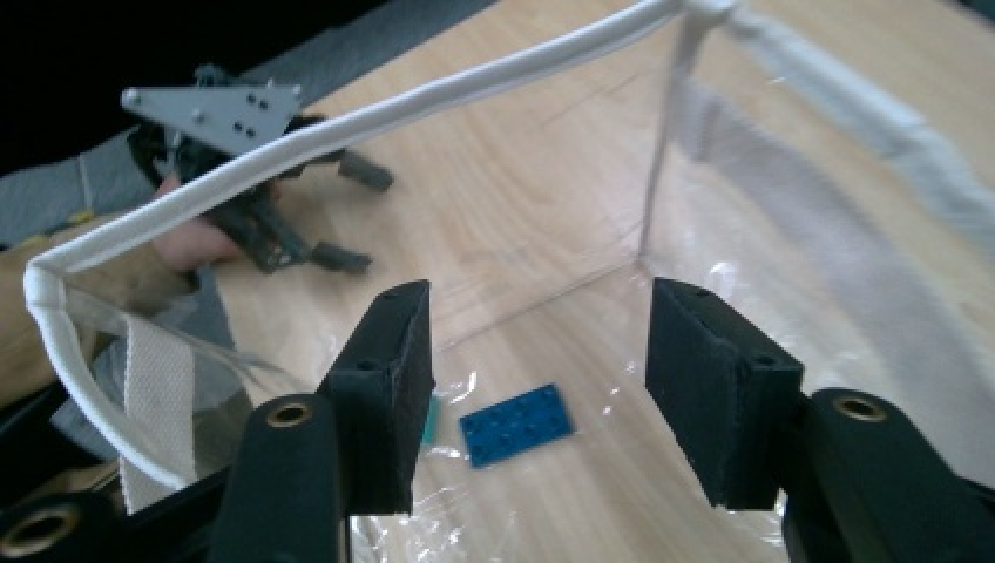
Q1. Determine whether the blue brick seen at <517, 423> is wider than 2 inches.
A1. no

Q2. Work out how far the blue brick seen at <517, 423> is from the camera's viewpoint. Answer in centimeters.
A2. ~30.6 centimeters

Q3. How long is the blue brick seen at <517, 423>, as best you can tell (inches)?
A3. ~2.5 inches

